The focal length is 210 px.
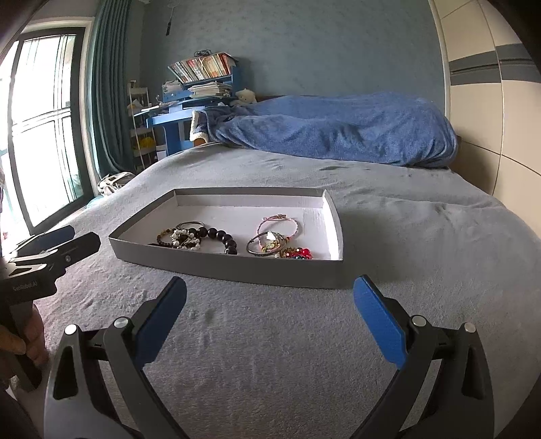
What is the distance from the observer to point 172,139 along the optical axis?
1.787 meters

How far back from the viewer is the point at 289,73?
1430mm

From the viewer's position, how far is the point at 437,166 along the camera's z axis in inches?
27.56

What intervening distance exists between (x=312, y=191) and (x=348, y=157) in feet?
2.055

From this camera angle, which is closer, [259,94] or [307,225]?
[307,225]

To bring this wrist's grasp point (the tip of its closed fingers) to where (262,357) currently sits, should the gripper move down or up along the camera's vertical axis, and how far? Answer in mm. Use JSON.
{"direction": "down", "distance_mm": 66}

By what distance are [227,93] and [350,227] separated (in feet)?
4.757

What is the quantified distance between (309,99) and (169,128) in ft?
4.474

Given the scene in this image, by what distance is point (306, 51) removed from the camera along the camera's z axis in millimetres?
1295

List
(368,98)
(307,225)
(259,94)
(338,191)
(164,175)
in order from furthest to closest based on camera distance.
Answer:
1. (259,94)
2. (368,98)
3. (164,175)
4. (338,191)
5. (307,225)

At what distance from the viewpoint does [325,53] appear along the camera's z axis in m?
1.265

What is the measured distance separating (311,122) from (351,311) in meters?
0.946

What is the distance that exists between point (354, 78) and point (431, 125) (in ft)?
3.290

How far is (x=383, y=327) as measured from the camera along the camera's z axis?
0.229 ft

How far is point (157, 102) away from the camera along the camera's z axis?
1.369 meters

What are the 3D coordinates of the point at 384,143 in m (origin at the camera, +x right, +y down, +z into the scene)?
(0.527, -0.354, 0.787)

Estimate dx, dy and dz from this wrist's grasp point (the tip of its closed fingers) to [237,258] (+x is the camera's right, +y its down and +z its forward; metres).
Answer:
(-0.030, -0.003, 0.060)

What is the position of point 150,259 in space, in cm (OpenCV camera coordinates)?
(-14.0, 4.5, 21.7)

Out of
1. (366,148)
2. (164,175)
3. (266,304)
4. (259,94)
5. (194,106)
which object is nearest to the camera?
(266,304)

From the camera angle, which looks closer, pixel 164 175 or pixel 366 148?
pixel 164 175

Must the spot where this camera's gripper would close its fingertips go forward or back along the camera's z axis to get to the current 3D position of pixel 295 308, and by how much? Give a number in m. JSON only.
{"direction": "forward", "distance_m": 0.047}

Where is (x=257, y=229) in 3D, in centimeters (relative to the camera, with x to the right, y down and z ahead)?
(-1.5, 1.2, 29.4)

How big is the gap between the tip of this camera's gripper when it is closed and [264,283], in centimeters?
7.8

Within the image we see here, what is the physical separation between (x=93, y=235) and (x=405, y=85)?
2.065 m

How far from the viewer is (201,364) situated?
124 mm

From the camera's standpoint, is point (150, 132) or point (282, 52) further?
point (150, 132)

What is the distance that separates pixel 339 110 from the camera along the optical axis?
37.95 inches
